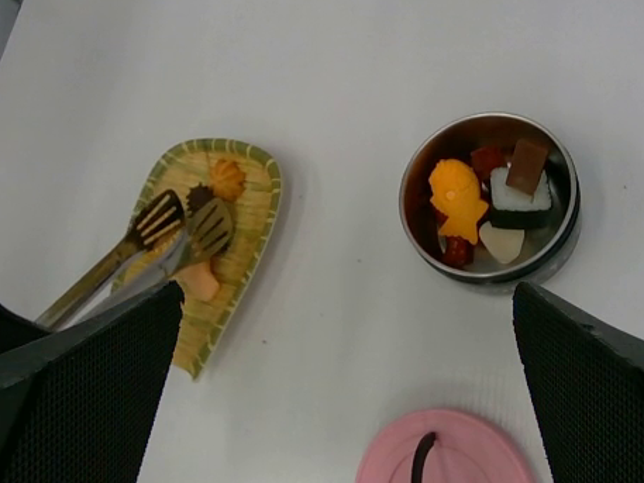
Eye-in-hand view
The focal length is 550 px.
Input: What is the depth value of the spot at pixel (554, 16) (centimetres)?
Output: 43.8 cm
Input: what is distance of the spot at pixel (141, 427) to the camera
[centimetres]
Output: 12.8 cm
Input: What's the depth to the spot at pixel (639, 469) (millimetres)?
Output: 83 mm
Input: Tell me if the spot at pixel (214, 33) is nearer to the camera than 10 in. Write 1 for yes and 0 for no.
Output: 0
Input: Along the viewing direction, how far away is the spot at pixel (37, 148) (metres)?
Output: 0.731 m
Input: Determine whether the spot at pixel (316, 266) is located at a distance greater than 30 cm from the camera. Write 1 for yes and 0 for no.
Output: 1
